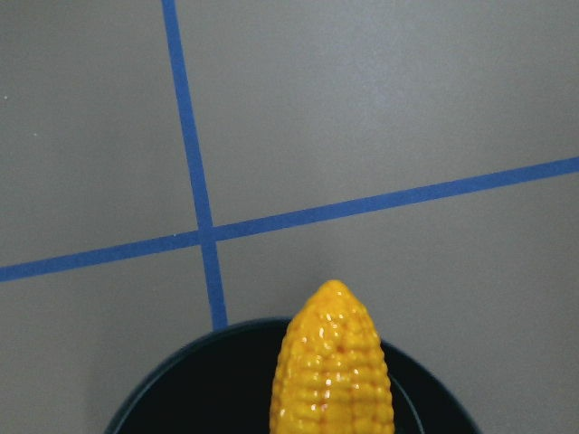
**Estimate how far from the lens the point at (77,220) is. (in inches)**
11 in

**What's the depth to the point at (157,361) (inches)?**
10 in

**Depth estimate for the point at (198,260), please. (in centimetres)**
27 cm

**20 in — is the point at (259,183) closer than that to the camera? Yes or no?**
Yes

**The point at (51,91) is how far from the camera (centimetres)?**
30 cm

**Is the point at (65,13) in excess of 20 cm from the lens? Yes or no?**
Yes

